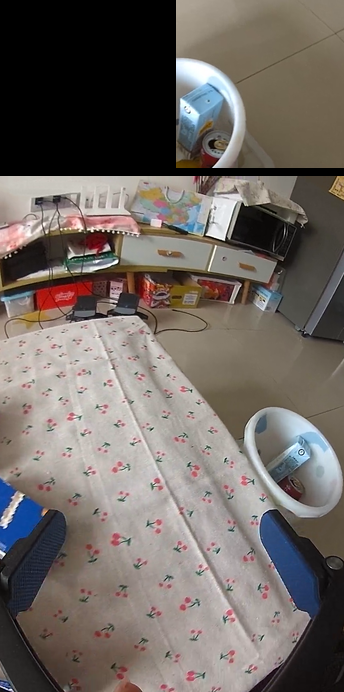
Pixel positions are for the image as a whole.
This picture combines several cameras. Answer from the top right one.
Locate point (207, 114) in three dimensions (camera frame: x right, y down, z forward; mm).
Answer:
(-68, 39, 297)

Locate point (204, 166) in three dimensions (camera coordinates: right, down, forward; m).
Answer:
(-0.078, 0.120, 0.320)

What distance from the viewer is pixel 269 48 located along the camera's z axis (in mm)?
721

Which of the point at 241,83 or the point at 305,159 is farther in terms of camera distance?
the point at 241,83

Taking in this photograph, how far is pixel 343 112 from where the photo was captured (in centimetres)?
60.8

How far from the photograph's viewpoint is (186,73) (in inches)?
12.51

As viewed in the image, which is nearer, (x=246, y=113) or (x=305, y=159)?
(x=305, y=159)

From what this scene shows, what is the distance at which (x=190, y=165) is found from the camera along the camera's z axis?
369mm

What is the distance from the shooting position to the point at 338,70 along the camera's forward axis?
68.1 centimetres

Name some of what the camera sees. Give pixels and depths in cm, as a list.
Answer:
- light blue milk carton [198, 116]: 28.5 cm
- red can [211, 154]: 31.0 cm

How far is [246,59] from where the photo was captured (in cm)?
70.0

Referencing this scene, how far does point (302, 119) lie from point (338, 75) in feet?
0.609

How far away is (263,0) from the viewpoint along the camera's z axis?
85.0 centimetres

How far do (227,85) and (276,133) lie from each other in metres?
0.328

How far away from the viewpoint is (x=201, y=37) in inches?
29.73

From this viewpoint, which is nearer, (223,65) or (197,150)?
(197,150)

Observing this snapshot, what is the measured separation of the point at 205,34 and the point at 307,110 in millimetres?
410

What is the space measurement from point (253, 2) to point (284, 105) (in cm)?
43.2
